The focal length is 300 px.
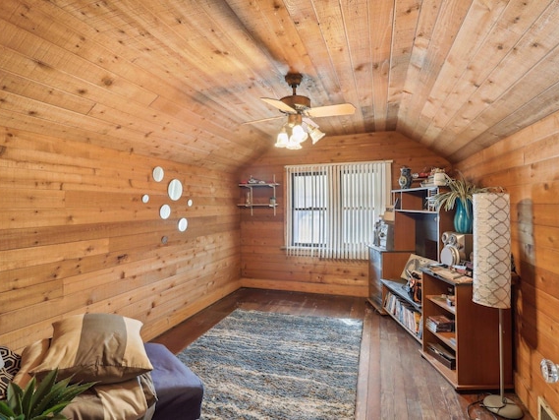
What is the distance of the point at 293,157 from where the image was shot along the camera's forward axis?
4.97 m

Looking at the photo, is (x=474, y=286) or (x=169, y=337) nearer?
(x=474, y=286)

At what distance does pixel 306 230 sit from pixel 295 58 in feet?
10.6

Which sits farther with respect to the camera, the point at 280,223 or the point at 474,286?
the point at 280,223

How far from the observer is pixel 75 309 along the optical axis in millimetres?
2526

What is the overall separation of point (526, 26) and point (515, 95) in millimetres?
644

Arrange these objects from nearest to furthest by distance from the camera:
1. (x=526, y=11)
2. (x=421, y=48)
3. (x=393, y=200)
(x=526, y=11), (x=421, y=48), (x=393, y=200)

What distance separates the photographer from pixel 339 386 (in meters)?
2.40

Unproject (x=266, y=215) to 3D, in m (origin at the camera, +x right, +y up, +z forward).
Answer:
(-0.21, -0.10, 5.21)

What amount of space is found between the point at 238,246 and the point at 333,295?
5.93 ft

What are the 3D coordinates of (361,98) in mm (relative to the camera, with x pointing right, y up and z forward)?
(809, 1096, 2981)

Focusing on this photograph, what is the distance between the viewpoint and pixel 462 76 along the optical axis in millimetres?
1936

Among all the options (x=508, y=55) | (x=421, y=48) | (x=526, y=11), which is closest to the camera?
(x=526, y=11)

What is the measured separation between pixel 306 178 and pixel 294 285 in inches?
70.1

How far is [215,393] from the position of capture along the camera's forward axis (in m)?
2.30

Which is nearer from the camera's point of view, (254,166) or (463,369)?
(463,369)

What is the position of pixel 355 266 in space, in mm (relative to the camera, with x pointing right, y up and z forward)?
(1189, -878, 4725)

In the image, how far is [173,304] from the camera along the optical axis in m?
3.70

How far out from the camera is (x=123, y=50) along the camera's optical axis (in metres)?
1.85

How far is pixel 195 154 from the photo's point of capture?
3.80m

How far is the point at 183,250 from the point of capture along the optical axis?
3.90 m

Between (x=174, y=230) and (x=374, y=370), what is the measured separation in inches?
104

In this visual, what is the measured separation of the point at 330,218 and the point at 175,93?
9.89ft
